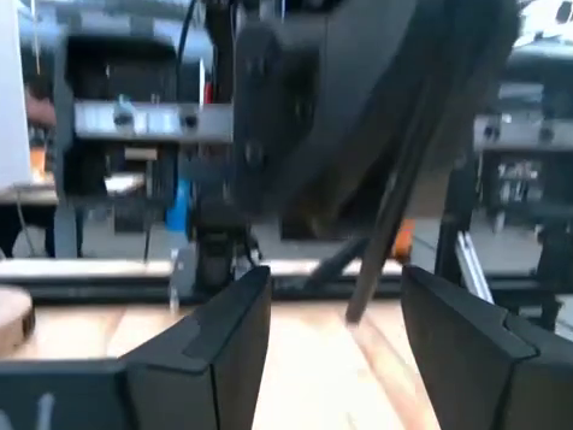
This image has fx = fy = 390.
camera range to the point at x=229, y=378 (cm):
7
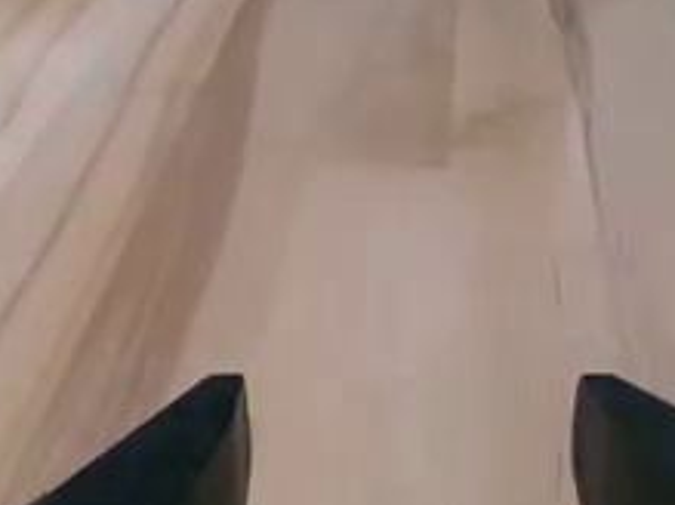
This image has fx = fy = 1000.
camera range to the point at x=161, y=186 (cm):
31
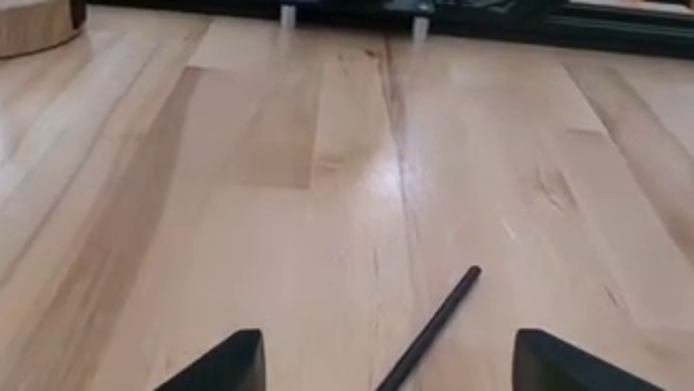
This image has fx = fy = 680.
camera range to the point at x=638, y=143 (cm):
42
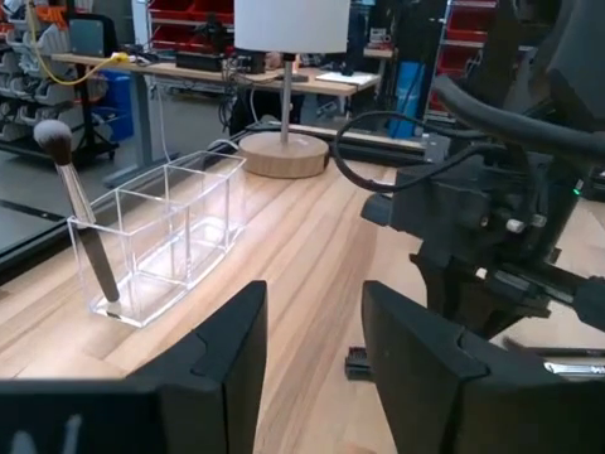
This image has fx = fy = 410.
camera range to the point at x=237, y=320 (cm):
8
